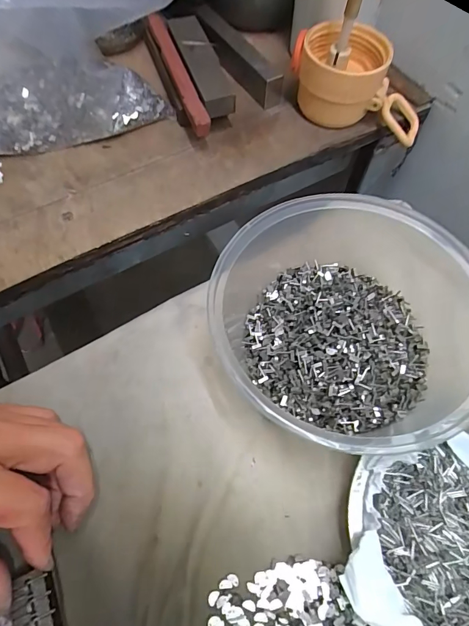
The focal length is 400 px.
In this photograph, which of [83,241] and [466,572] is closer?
[466,572]

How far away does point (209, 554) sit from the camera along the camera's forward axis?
20.5cm

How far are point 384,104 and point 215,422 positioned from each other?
0.263 meters

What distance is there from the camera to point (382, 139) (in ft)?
1.085

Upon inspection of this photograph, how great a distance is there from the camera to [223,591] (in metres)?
0.199

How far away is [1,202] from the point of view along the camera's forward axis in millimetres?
282

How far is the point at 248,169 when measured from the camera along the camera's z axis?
294 millimetres

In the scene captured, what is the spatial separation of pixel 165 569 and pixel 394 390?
0.497 ft

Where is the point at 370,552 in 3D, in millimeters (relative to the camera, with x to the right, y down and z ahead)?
(62, 108, 180)

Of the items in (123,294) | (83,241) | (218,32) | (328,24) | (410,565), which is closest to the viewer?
(410,565)

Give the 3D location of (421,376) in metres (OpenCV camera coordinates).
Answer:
(0.105, 0.036, 0.223)

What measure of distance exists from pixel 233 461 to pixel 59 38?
0.979ft

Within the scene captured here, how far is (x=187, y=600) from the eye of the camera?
0.196m

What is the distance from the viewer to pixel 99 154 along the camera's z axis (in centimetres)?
30.3

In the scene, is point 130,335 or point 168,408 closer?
point 168,408

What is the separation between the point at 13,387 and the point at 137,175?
0.552 feet

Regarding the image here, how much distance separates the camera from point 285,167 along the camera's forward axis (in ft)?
0.994

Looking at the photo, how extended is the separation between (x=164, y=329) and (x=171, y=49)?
22.2 centimetres

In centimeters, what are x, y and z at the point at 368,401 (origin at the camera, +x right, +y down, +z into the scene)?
(7.4, 4.9, 21.9)

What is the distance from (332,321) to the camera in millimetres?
228

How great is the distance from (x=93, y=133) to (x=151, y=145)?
0.044 metres

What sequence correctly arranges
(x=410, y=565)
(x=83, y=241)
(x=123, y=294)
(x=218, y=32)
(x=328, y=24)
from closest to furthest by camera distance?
1. (x=410, y=565)
2. (x=83, y=241)
3. (x=328, y=24)
4. (x=218, y=32)
5. (x=123, y=294)

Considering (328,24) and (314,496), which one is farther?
(328,24)
